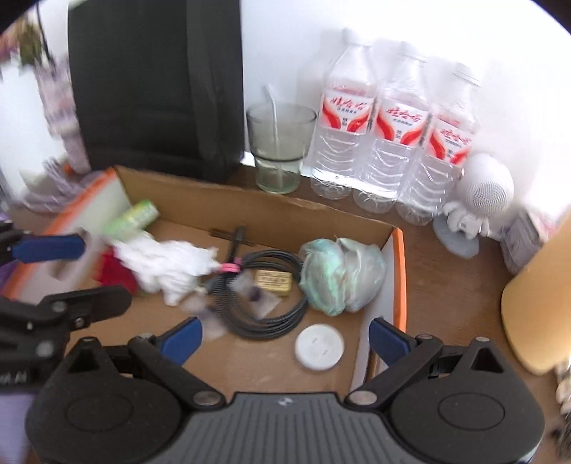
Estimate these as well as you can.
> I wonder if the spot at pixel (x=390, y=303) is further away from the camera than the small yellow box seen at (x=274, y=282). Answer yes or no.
No
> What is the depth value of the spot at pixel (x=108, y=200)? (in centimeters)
About 26.3 cm.
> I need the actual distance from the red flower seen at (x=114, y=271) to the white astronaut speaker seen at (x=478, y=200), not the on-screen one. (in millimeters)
roughly 405 mm
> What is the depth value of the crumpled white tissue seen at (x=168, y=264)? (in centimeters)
Approximately 23.2 cm.
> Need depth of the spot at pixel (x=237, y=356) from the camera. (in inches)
It's about 8.3 in away.
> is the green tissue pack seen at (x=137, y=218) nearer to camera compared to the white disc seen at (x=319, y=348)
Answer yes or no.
No
